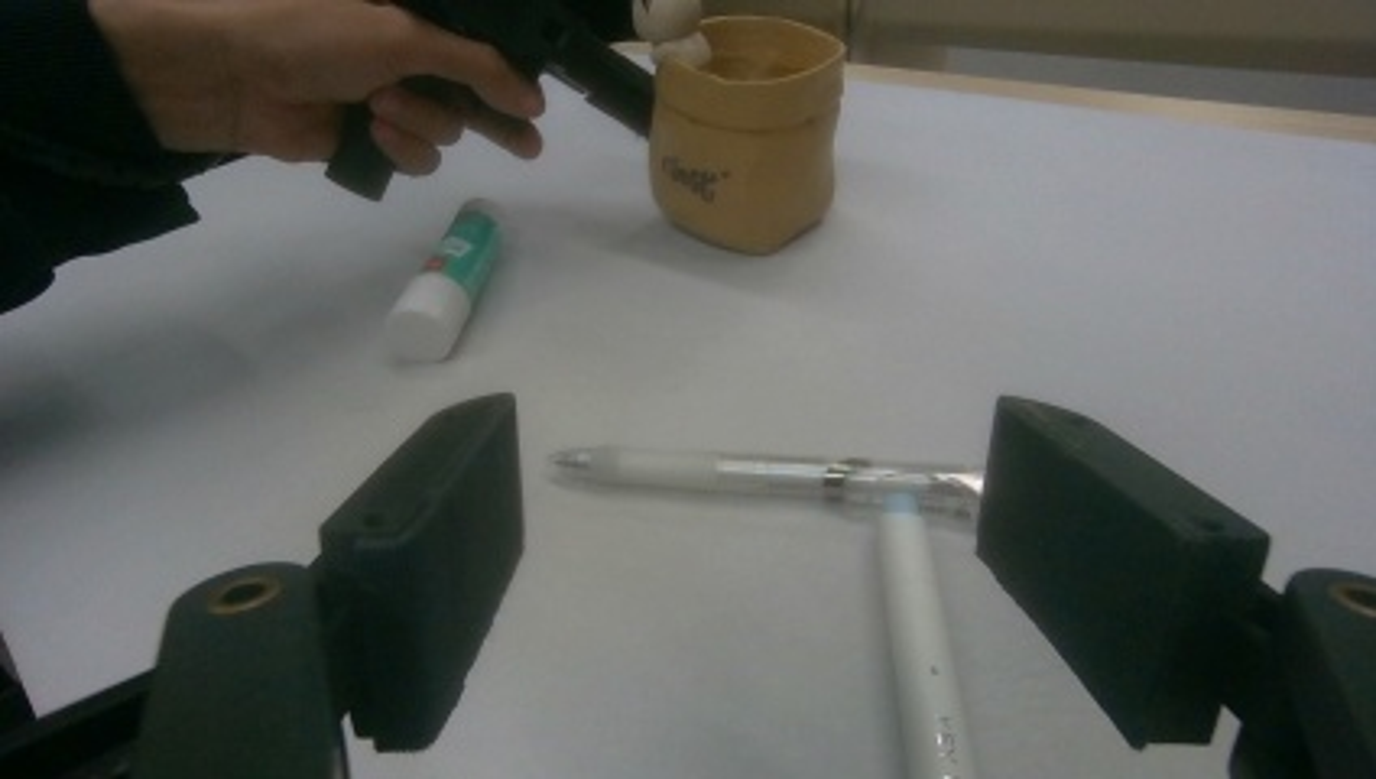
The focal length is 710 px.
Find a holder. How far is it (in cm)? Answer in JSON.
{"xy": [748, 137], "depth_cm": 28.0}
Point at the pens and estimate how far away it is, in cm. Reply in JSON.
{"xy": [764, 472], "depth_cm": 21.1}
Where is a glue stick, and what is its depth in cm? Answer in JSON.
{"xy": [446, 293], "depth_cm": 27.4}
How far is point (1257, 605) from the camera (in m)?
0.065
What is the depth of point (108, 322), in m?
0.329
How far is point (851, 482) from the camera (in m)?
0.204
